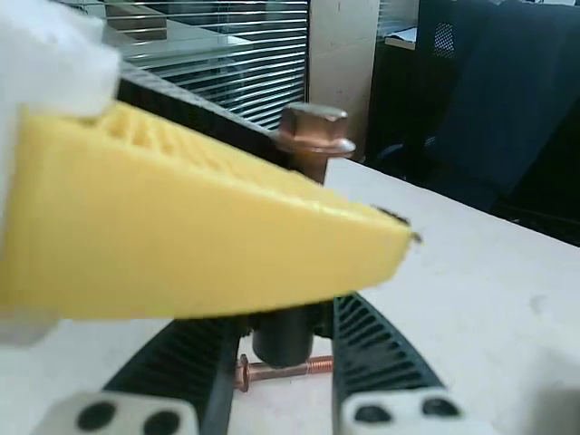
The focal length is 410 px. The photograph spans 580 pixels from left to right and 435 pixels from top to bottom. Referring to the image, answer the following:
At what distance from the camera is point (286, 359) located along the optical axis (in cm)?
12.4

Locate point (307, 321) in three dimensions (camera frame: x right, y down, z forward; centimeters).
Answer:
(0.3, 3.1, 12.1)

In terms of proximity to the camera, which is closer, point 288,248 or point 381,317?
point 288,248

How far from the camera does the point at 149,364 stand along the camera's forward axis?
88 millimetres

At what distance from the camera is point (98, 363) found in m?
0.23

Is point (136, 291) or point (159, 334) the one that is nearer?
point (136, 291)

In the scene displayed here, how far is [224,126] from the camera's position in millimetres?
93

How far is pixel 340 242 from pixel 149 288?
37mm

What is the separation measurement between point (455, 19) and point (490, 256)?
30.1 centimetres

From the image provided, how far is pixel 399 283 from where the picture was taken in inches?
12.69

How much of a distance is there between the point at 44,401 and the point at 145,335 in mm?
60

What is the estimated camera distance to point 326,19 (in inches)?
51.64

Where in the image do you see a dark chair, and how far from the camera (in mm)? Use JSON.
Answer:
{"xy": [489, 101], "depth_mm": 470}

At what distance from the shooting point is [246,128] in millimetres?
96

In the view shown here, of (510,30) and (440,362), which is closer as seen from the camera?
(440,362)

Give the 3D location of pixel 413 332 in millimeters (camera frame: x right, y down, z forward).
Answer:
(79, 78, 281)

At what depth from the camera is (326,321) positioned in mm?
117

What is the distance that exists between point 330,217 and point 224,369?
1.82 inches
